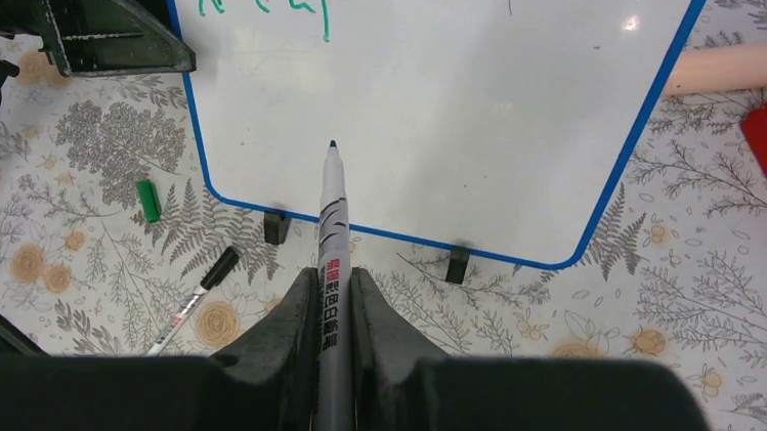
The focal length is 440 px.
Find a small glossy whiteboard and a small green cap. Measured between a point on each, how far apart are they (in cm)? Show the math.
Small glossy whiteboard: pixel (475, 81), depth ≈ 26.1 cm
Small green cap: pixel (150, 203), depth ≈ 41.6 cm
Difference across the image ≈ 26.6 cm
Depth difference = 41.6 - 26.1 = 15.5 cm
Total distance = sqrt(difference across the image^2 + depth difference^2) = sqrt(26.6^2 + 15.5^2) = 30.8 cm
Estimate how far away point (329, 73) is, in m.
0.289
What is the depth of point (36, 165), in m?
0.460
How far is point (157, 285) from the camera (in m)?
0.407
